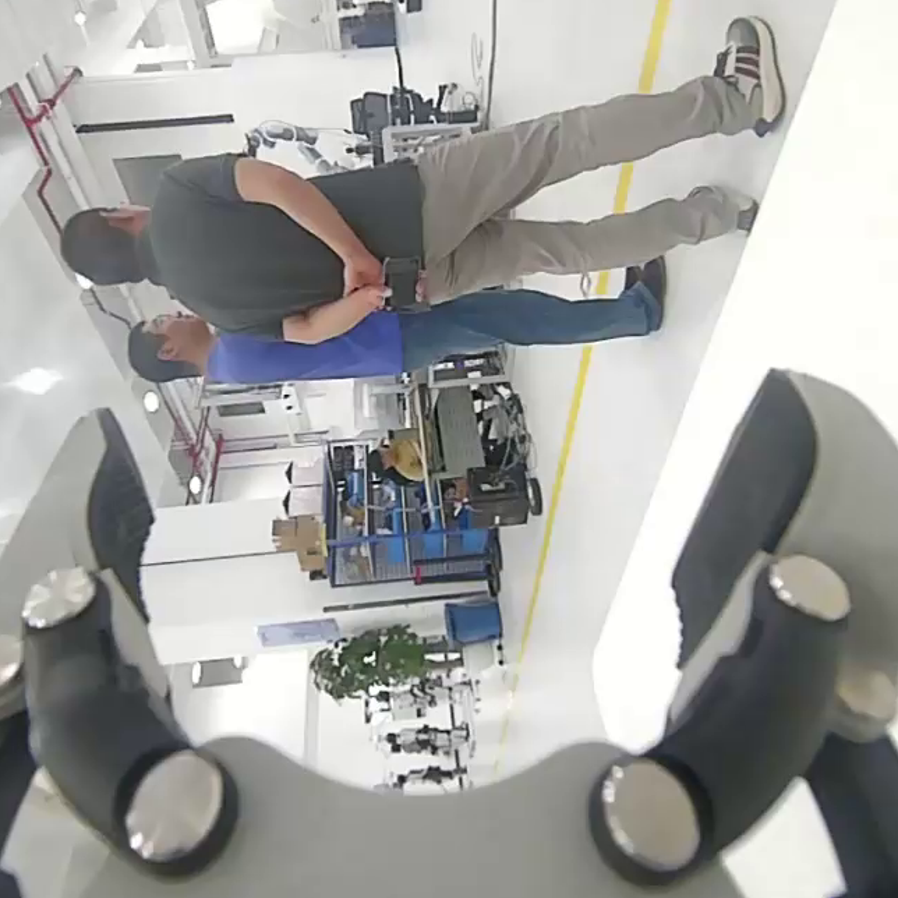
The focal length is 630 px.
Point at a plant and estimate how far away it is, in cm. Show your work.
Position in the image: (374, 660)
Opposite edges: (313, 678), (428, 644)
Apparent size = √((428 - 313)² + (678 - 644)²) = 120 px
True size ≈ 114.7 cm
Distance from the camera = focal length · true size / apparent size = 630 · 114.7 / 120 = 602.2 cm
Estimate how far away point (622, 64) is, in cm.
217.0
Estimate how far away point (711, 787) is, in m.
0.060
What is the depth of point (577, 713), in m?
3.526
